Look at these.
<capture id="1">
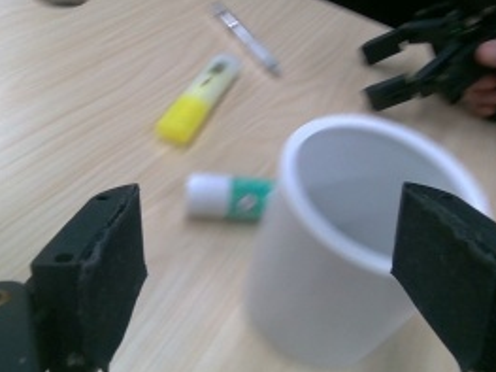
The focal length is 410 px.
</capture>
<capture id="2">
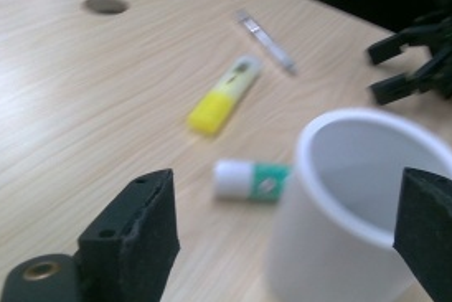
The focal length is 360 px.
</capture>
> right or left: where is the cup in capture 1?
right
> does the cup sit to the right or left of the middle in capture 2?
right
